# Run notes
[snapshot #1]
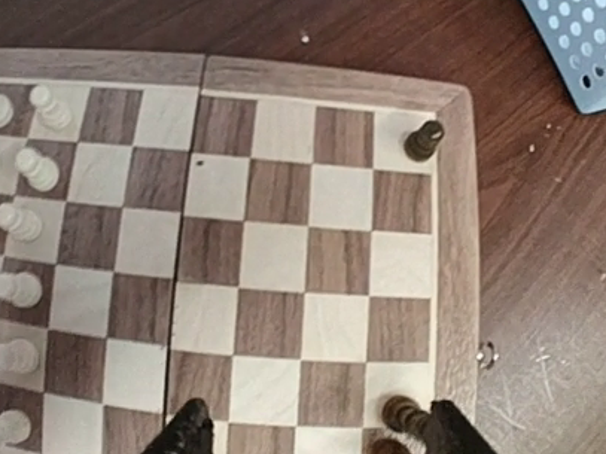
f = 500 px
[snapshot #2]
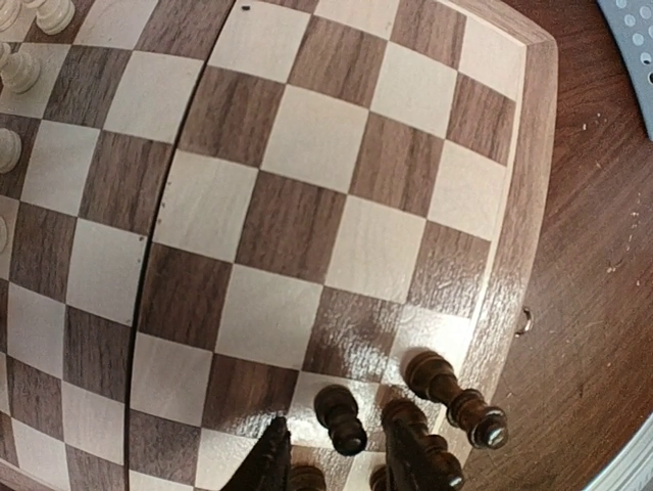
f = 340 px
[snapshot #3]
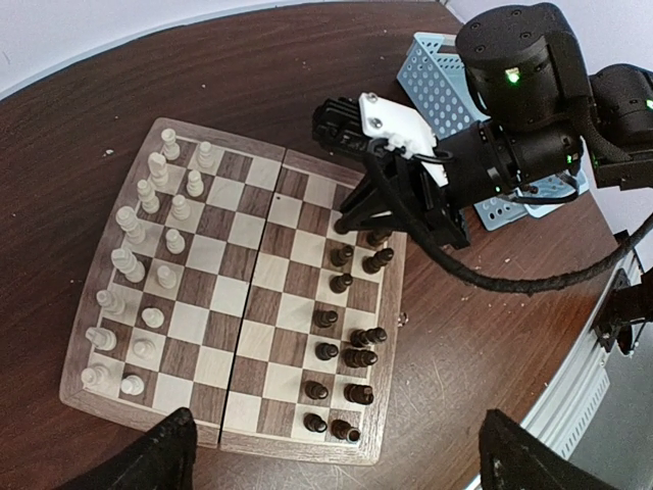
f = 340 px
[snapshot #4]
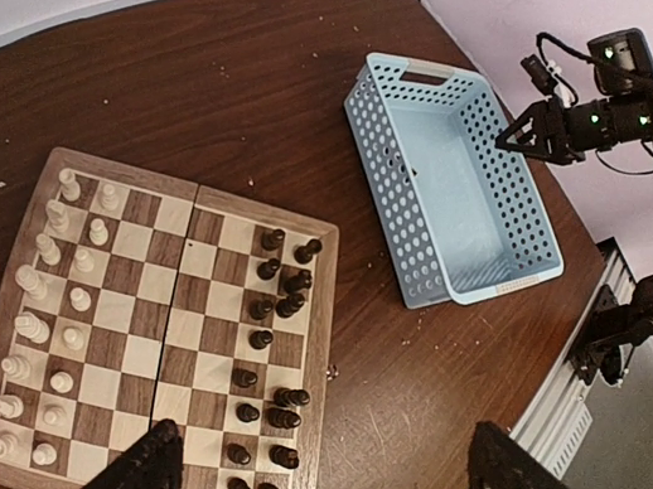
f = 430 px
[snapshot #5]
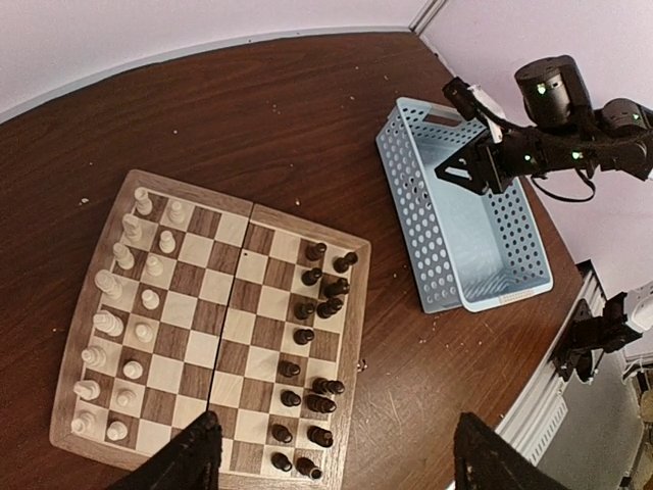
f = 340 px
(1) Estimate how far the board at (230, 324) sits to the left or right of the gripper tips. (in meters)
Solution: left by 0.101 metres
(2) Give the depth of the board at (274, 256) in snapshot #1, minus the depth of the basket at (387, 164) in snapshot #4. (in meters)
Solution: -0.222 metres
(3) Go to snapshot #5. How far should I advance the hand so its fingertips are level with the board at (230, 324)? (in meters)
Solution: 0.192 metres
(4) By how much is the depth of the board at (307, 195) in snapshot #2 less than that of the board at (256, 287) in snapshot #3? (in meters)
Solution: 0.180 metres
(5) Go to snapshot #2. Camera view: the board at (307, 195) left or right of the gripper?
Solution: left
